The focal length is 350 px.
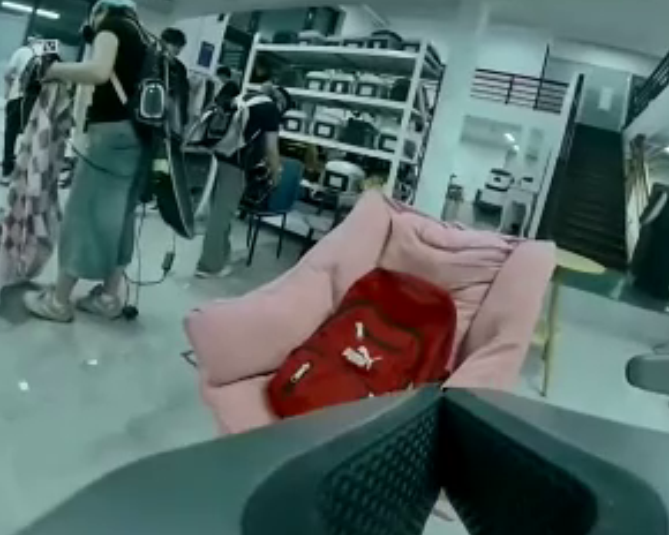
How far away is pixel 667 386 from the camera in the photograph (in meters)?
0.168

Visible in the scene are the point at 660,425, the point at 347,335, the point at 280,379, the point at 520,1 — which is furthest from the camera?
the point at 520,1

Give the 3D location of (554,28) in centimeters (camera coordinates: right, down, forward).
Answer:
(181.6, -210.6, 219.9)

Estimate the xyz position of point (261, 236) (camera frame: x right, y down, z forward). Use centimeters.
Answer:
(-69.7, -28.9, 342.3)

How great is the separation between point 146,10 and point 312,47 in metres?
3.341

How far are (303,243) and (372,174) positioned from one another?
921 mm

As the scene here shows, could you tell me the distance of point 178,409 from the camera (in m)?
1.295

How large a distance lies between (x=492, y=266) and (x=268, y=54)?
349.4 centimetres

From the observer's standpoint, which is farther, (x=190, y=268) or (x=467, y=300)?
(x=190, y=268)

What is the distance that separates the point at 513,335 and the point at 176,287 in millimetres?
2010

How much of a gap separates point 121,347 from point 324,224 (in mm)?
1495

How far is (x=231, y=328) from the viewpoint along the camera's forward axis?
775 mm

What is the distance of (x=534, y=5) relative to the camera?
217.2 centimetres

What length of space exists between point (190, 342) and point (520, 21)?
3424 mm

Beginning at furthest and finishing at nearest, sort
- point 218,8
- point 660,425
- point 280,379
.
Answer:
1. point 218,8
2. point 660,425
3. point 280,379

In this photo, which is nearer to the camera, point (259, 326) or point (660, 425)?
point (259, 326)

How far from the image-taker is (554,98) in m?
4.391

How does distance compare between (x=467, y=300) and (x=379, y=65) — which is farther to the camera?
(x=379, y=65)

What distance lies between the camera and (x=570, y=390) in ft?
5.475

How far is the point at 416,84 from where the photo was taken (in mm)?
2431

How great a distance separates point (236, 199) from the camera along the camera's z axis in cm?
229.3

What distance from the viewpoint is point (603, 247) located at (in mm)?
3924

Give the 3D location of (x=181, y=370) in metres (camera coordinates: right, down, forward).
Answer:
(-0.655, 0.433, 1.498)
